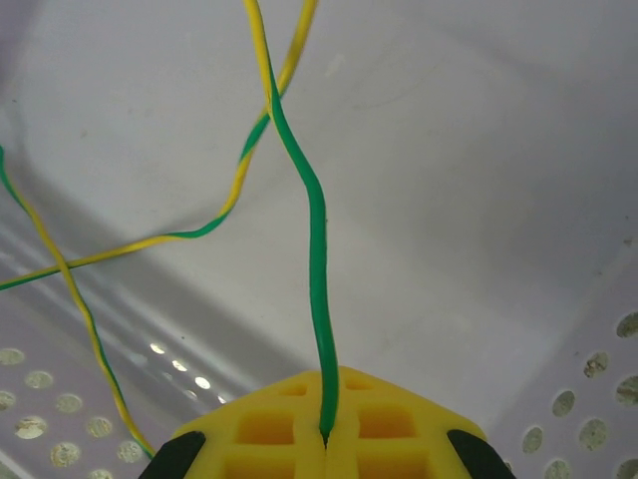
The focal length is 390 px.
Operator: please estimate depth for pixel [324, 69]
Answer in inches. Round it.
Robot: 5 in from the camera.
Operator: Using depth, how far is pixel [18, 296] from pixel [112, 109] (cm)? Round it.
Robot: Roughly 9 cm in a straight line.
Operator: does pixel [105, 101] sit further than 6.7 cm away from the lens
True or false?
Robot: true
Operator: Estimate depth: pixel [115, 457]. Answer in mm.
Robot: That's 131 mm.
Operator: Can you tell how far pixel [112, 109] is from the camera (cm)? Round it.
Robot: Maybe 15 cm.
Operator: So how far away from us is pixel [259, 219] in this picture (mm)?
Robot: 145 mm from the camera.
